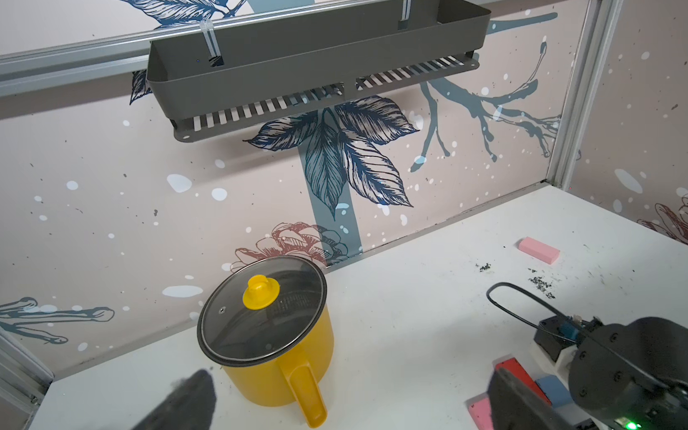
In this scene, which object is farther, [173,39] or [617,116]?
[617,116]

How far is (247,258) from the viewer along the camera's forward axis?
22.04 inches

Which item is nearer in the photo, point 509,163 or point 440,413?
point 440,413

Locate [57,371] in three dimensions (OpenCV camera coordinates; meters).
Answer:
(-0.521, 0.268, 0.515)

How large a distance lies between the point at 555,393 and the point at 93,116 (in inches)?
26.95

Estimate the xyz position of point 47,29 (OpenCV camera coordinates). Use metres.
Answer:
(-0.348, -0.204, 0.341)

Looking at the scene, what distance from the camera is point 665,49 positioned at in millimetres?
498

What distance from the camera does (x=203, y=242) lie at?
1.694 ft

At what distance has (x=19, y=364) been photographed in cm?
47.4

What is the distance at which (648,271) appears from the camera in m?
0.465

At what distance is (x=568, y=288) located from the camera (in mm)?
463

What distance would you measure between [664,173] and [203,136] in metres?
0.823

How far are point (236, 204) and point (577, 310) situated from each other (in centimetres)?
58.6

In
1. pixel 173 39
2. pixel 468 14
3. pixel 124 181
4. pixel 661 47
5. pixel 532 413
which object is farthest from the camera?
pixel 661 47

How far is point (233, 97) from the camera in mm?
293

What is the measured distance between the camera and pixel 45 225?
0.422 metres

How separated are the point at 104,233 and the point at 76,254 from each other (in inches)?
2.06

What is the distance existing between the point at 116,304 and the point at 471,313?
24.35 inches

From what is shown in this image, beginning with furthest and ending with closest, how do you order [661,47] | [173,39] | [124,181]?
1. [661,47]
2. [124,181]
3. [173,39]

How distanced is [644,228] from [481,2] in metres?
0.513

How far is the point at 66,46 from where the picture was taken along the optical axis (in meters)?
0.332

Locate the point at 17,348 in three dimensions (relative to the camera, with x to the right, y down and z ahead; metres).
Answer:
(-0.543, 0.208, 0.473)
